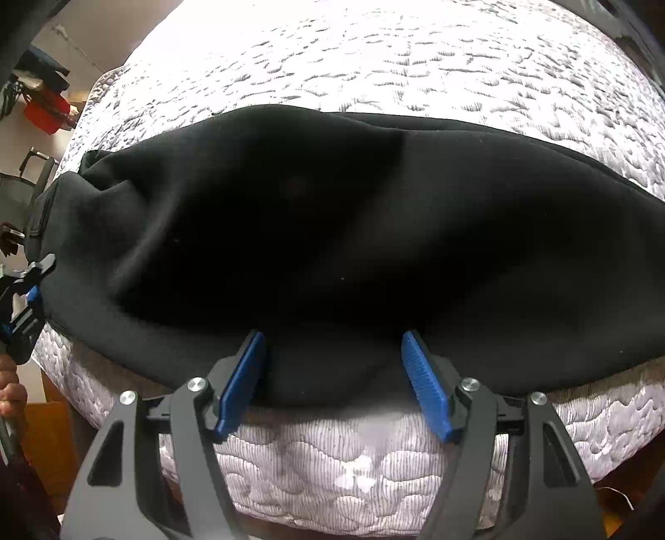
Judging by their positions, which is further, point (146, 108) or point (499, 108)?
point (146, 108)

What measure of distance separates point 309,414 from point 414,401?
0.163 ft

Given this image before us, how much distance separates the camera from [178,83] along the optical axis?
0.201m

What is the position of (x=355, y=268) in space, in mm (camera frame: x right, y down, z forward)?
(9, -2, 108)

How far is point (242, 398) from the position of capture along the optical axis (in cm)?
8.0

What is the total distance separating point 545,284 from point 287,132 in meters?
0.132

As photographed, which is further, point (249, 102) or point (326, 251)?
point (249, 102)

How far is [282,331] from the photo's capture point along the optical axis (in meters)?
0.115

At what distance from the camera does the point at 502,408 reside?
0.209ft

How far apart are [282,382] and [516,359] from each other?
0.109m

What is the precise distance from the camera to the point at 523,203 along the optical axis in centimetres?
8.6

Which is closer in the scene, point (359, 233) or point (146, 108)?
point (359, 233)

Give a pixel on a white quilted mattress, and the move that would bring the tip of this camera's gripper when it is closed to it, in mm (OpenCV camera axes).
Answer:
[374, 75], offset (26, -172, 6)

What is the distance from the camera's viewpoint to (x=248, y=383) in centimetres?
8.8

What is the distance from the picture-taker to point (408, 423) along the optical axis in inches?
3.89

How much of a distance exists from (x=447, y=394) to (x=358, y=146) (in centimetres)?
10.4

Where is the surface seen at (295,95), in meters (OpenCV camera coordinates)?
(-0.027, -0.124, 0.145)

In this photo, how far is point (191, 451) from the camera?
0.045 m
